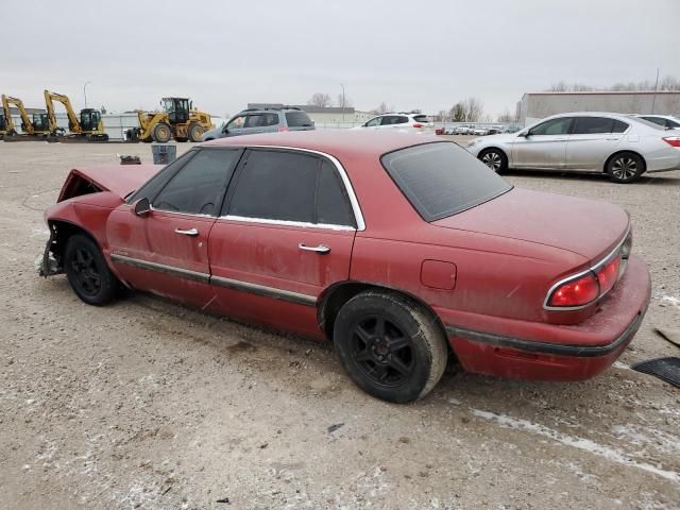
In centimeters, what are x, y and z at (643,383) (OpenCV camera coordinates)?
(182, 77, 300)

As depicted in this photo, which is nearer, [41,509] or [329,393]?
[41,509]

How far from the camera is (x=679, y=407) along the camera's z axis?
2762 mm

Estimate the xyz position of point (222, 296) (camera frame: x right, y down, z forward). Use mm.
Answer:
(-796, 284, 3387)

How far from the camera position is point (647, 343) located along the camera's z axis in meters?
3.49

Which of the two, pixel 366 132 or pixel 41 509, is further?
pixel 366 132

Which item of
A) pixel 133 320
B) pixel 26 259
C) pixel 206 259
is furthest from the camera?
pixel 26 259

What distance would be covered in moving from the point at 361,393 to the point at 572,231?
1.47 m

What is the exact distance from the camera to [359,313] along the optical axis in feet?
9.05

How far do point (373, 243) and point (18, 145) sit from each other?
3379 centimetres

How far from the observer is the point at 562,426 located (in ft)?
8.63

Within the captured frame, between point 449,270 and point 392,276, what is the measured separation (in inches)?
12.1

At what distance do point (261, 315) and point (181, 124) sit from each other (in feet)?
95.0

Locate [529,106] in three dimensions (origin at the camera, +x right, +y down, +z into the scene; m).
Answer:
(15.46, -12.08, 40.75)

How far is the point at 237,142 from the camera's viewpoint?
11.5 feet

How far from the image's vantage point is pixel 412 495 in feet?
7.18

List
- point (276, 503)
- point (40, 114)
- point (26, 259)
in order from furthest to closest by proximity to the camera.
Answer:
1. point (40, 114)
2. point (26, 259)
3. point (276, 503)

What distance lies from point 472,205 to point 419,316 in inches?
31.2

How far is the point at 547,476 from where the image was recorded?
2.28 m

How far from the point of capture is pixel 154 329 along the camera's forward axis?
12.8 ft

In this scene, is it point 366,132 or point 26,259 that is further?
point 26,259

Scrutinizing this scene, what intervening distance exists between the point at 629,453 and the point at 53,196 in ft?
34.7

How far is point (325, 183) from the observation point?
2941 millimetres
